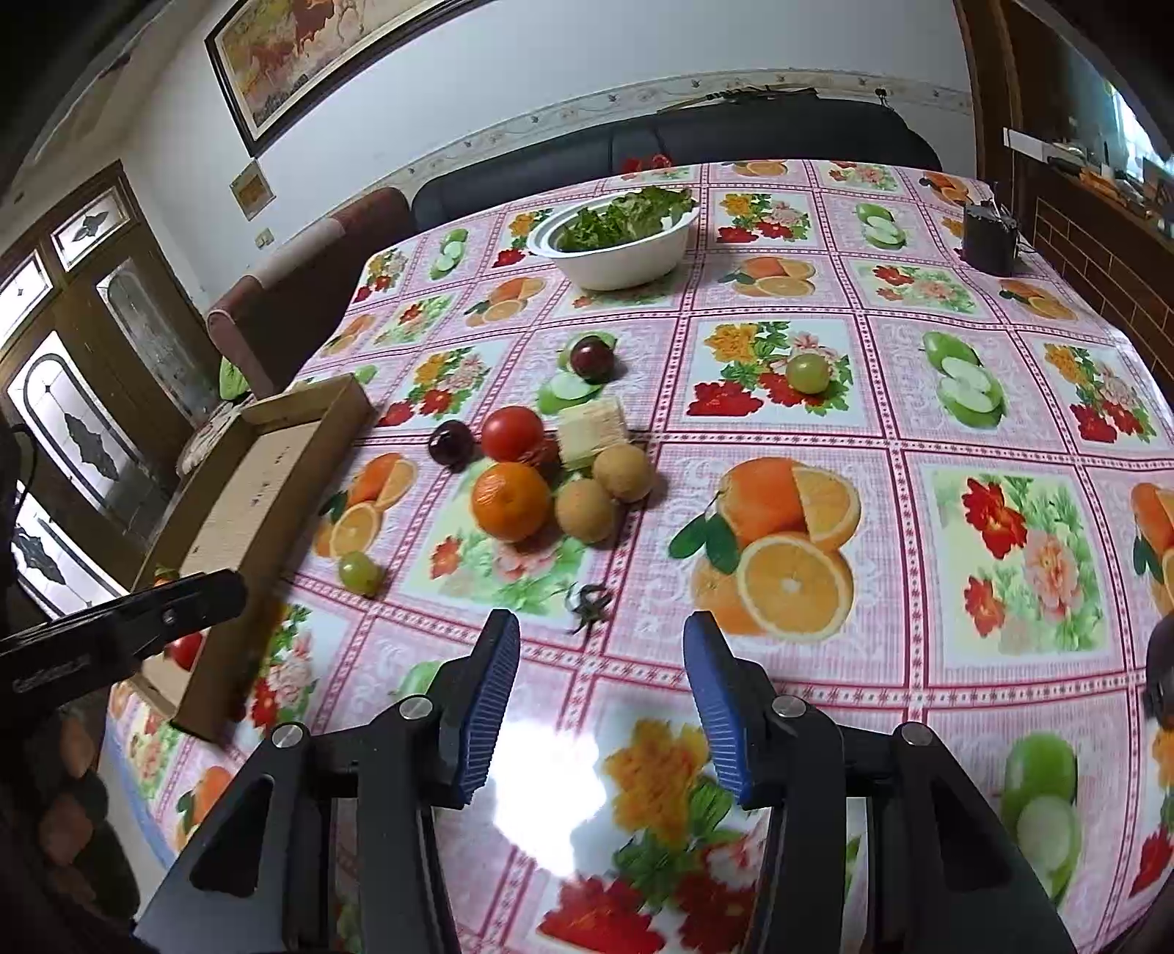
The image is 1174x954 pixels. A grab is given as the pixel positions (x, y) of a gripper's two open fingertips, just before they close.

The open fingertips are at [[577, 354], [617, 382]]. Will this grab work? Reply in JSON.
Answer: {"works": true}

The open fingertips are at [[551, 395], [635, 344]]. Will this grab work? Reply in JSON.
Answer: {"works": true}

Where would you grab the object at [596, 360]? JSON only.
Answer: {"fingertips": [[558, 381], [632, 356]]}

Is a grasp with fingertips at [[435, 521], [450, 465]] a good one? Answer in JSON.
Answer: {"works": false, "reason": "finger_hits_object"}

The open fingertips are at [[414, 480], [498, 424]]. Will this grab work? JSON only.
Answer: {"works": true}

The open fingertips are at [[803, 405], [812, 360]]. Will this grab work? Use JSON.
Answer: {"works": true}

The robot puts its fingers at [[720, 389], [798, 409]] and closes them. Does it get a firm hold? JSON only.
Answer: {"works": false, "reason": "misses"}

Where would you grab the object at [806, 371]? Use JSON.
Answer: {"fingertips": [[768, 359], [851, 406]]}

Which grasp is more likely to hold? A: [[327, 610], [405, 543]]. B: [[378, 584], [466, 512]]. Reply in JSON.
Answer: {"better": "A", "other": "finger_hits_object"}

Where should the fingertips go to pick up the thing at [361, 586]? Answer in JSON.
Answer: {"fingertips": [[341, 610], [387, 547]]}

